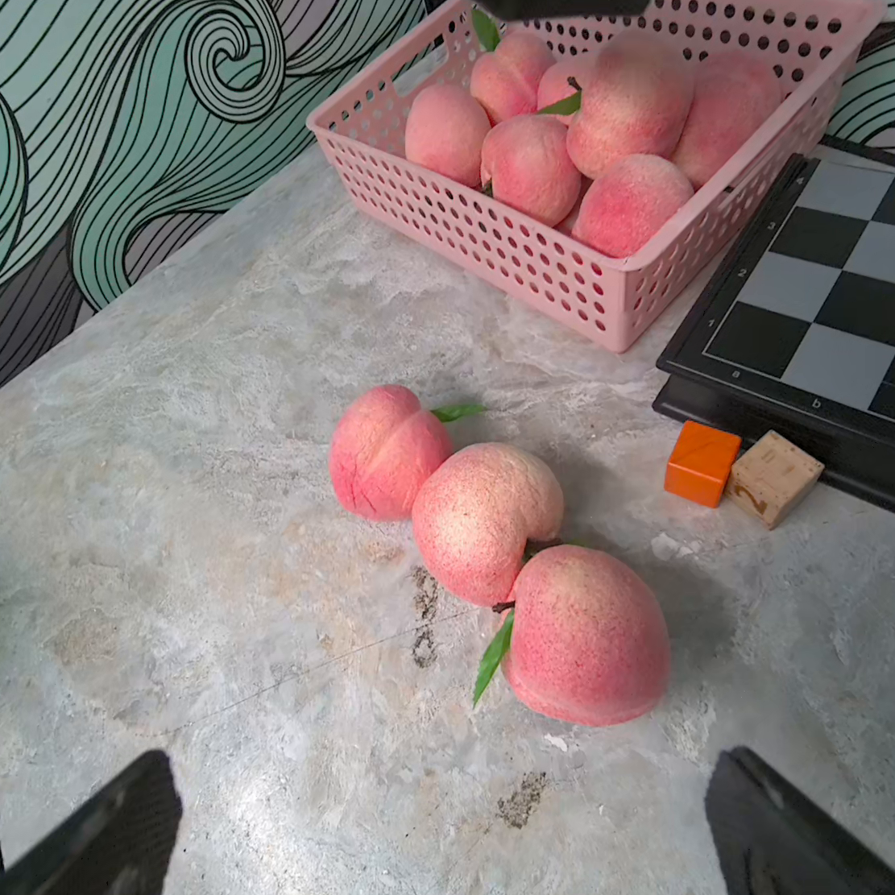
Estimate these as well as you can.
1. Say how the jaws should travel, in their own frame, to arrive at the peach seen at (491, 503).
2.6 cm to the right; 4.1 cm down; 16.3 cm forward
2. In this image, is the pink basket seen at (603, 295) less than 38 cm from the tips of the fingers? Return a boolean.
true
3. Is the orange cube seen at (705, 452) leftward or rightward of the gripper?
right
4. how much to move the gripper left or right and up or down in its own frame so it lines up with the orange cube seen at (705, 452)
14.1 cm to the right; 3.2 cm down
